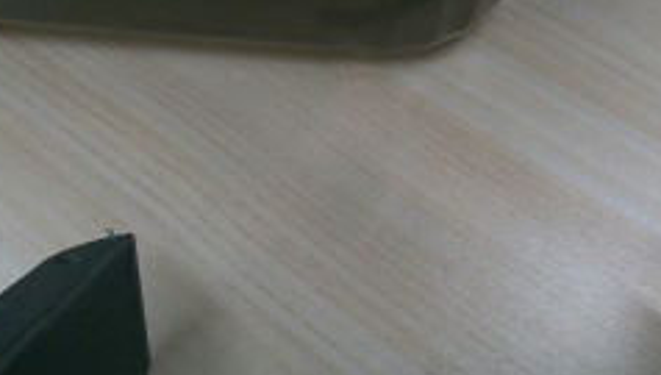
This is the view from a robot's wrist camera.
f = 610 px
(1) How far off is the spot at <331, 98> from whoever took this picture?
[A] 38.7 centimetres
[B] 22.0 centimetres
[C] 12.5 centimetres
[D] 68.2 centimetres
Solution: C
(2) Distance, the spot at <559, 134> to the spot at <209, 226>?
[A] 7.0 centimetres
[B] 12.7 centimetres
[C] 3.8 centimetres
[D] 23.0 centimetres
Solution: A
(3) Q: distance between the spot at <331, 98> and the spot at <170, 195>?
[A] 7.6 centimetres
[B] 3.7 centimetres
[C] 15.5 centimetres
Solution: B
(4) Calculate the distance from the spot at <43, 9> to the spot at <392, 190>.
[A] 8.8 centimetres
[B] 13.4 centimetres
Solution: A
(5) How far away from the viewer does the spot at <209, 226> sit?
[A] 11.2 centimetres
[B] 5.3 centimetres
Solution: A
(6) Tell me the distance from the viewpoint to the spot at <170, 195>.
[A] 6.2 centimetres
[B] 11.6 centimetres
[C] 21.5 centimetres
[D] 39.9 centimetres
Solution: B
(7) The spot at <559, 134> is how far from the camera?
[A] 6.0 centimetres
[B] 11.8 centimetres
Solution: B
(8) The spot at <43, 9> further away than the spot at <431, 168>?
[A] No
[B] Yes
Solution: B
